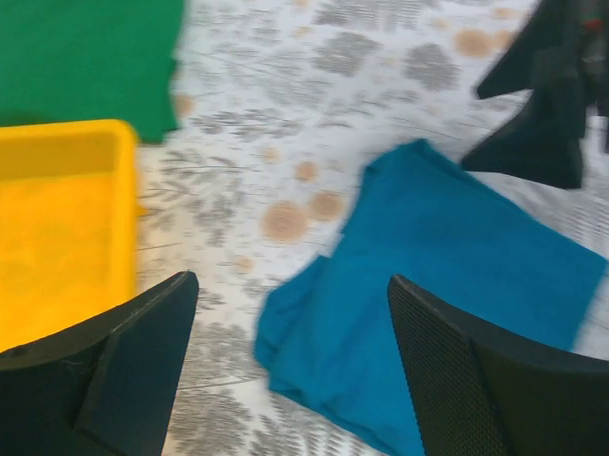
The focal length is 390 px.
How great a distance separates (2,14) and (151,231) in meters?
0.27

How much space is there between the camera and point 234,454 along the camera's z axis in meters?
0.29

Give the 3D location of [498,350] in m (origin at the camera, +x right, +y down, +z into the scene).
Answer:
(0.038, 0.024, 0.077)

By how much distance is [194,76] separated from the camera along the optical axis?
1.295ft

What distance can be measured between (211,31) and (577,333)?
1.438 feet

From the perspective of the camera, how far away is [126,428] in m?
0.09

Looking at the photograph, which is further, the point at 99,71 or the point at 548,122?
the point at 99,71

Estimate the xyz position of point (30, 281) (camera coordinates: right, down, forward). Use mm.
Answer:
(-230, 45, 319)

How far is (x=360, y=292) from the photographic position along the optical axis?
0.31 meters

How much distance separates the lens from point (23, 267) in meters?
0.32

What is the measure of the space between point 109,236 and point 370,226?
8.84 inches

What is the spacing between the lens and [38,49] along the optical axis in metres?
0.37

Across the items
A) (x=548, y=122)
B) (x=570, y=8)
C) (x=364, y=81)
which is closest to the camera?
(x=570, y=8)

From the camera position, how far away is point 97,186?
0.35m

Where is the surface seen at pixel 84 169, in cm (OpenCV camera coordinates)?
(-19.5, -5.2, 34.2)

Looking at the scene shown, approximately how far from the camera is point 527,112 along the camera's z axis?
216 mm

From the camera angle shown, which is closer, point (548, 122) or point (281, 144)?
point (548, 122)

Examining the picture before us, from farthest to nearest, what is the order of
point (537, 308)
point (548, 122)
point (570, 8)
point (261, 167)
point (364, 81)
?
1. point (364, 81)
2. point (261, 167)
3. point (537, 308)
4. point (548, 122)
5. point (570, 8)

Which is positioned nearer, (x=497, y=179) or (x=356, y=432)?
(x=356, y=432)

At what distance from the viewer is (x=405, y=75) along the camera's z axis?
0.41 metres

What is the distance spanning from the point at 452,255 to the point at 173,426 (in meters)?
0.26

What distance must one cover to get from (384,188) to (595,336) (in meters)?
0.22

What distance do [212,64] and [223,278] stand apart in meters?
0.22
